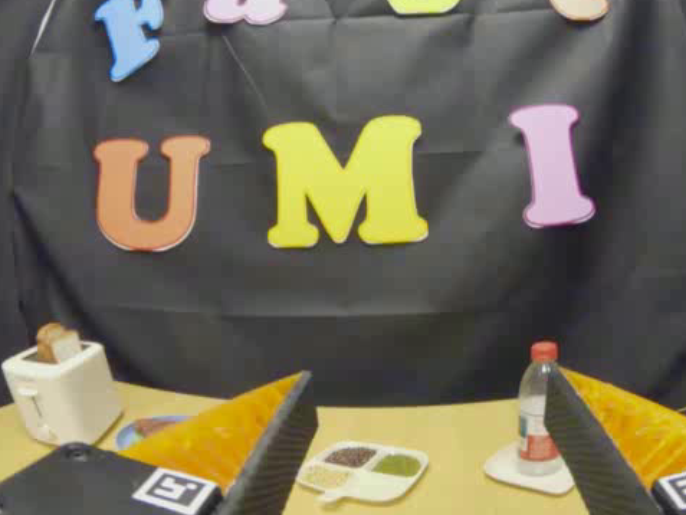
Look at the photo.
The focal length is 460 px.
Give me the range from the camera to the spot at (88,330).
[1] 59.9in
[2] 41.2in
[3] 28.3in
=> 2
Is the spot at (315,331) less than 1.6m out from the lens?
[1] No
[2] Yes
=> 2
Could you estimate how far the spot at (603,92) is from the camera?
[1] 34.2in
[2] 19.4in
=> 1
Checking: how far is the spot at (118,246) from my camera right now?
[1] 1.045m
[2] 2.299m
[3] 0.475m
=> 1
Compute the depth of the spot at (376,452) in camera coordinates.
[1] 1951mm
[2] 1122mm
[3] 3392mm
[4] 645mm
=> 4
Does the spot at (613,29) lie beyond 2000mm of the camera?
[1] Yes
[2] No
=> 2
